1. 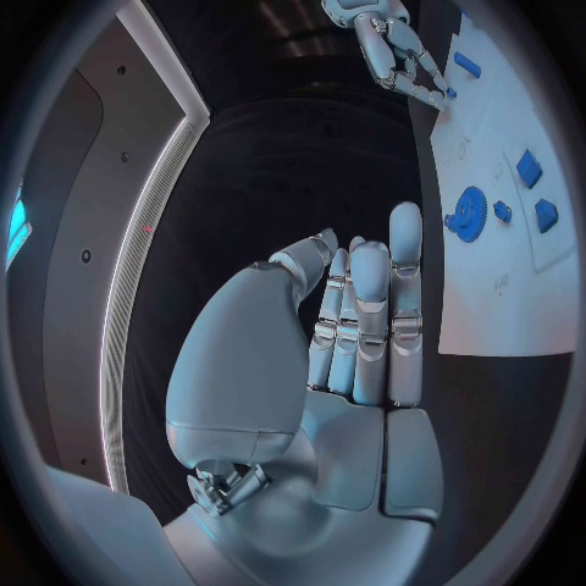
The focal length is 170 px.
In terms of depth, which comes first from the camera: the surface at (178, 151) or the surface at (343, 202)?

The surface at (343, 202).

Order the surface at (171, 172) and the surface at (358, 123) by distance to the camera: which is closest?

The surface at (358, 123).

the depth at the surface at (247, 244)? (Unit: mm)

776 millimeters.

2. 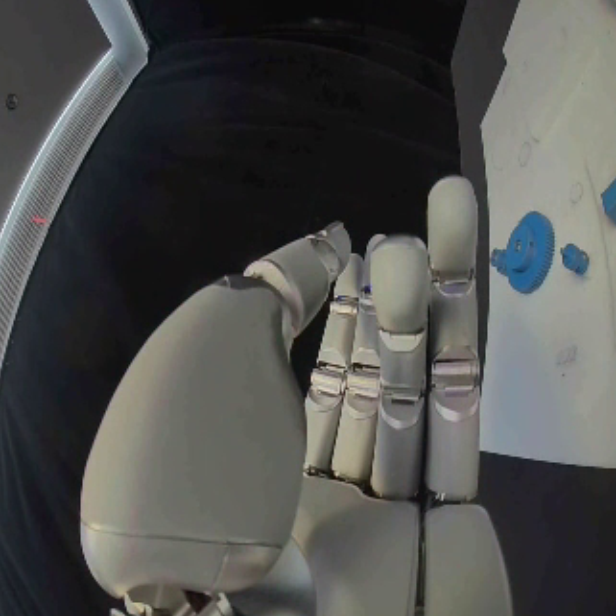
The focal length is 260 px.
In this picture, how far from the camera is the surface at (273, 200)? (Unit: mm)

776 millimeters.

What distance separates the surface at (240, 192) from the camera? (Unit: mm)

799 millimeters.

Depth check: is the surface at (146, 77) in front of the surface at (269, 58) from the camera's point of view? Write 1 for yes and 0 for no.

0

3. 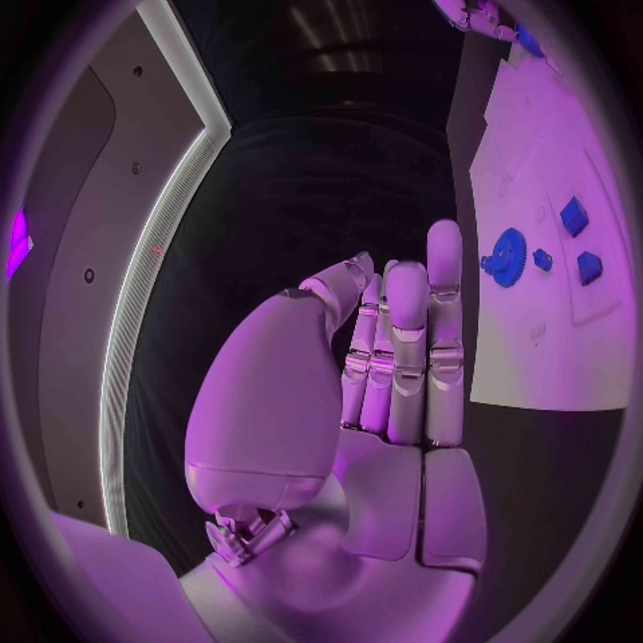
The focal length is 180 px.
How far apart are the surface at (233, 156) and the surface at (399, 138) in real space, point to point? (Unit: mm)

1168 millimeters.

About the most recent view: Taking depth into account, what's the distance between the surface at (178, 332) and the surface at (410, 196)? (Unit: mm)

1330 millimeters.

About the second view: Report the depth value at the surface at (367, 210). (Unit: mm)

730 millimeters.

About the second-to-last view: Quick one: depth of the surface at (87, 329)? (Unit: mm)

754 millimeters.

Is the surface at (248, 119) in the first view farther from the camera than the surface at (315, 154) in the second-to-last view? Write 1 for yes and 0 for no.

1

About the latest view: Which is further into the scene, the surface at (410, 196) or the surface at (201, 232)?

The surface at (201, 232).

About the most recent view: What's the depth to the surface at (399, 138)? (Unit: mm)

719 millimeters.

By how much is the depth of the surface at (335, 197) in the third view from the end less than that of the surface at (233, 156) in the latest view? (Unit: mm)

385 millimeters.

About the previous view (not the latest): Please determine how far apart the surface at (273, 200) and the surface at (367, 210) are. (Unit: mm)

283 millimeters.

